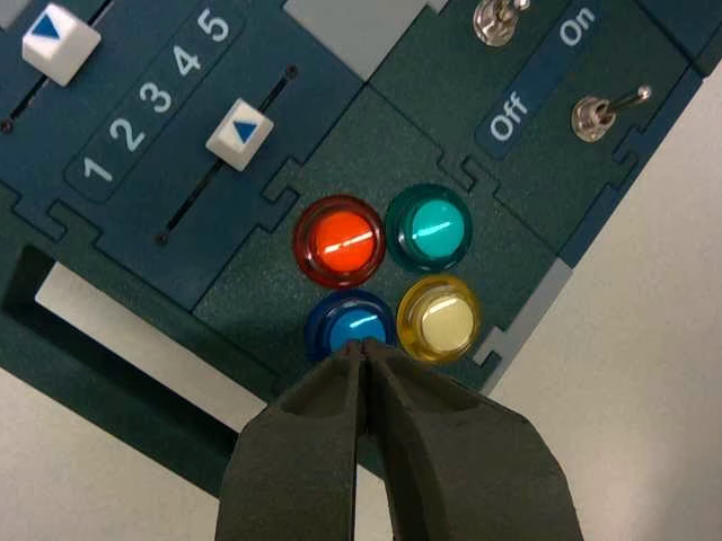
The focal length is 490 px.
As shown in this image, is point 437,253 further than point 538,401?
No

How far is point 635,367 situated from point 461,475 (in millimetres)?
299

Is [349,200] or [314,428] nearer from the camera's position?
[314,428]

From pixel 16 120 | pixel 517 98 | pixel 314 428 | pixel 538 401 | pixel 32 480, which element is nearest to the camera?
pixel 314 428

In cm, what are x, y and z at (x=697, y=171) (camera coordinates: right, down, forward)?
(21.6, -6.4, 32.7)

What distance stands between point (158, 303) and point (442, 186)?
11.1 cm

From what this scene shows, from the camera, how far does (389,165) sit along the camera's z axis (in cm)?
18.3

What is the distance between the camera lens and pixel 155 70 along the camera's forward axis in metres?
0.157

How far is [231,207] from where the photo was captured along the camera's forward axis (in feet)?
0.552

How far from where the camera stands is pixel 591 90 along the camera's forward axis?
0.204 metres

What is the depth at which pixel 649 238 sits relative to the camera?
0.319 m

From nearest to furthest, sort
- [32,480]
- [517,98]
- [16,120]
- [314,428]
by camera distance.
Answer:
1. [314,428]
2. [16,120]
3. [517,98]
4. [32,480]

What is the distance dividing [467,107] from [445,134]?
1.4 cm

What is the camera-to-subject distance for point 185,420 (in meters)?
0.174

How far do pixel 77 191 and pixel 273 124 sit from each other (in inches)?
2.71

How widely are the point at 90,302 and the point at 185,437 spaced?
104 mm

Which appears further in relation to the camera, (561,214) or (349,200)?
(561,214)

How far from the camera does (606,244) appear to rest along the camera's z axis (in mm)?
310

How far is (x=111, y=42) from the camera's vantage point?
6.02 inches

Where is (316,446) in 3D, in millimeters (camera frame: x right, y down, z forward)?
(-7, 28, 76)

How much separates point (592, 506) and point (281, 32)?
0.331 meters

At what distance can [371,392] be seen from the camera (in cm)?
12.4

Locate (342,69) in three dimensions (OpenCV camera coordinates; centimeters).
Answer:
(-0.7, -7.2, 17.5)
